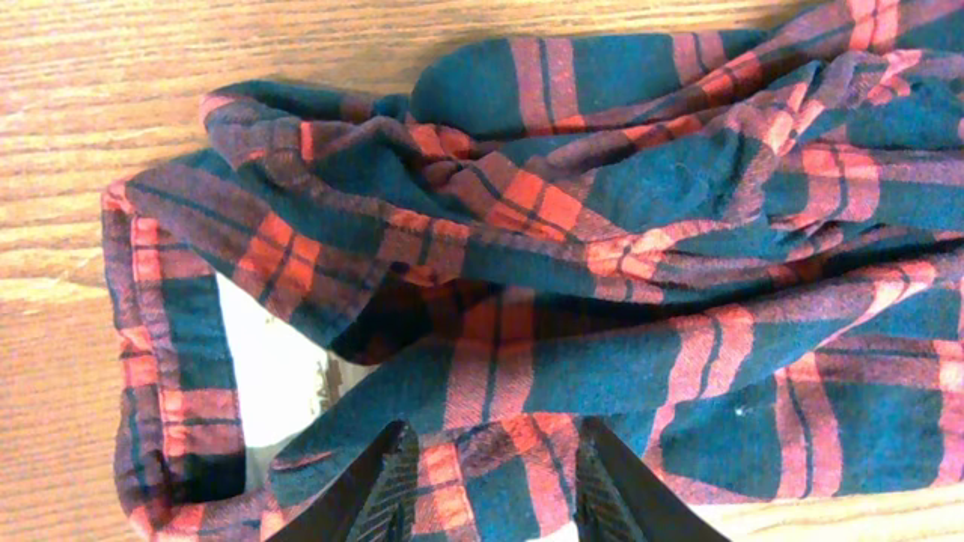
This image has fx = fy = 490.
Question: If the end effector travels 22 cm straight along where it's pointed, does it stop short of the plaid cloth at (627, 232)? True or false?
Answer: false

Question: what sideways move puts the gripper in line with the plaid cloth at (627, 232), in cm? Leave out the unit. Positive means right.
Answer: +5.3

